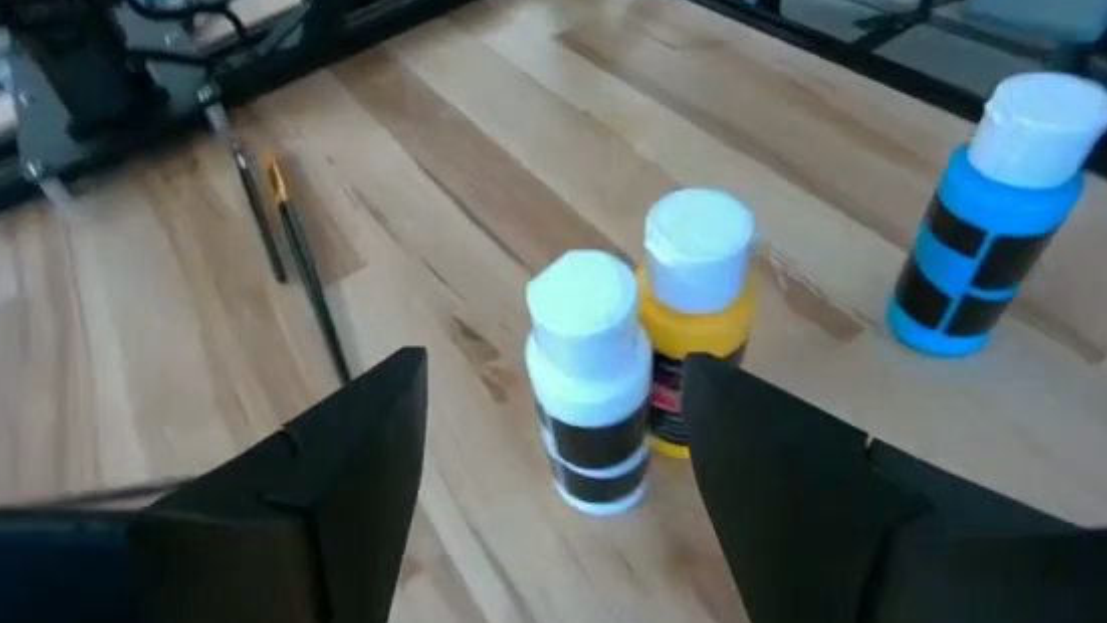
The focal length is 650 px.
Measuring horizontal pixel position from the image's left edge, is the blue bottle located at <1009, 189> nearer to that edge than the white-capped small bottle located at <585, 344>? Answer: no
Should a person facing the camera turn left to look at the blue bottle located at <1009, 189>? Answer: yes
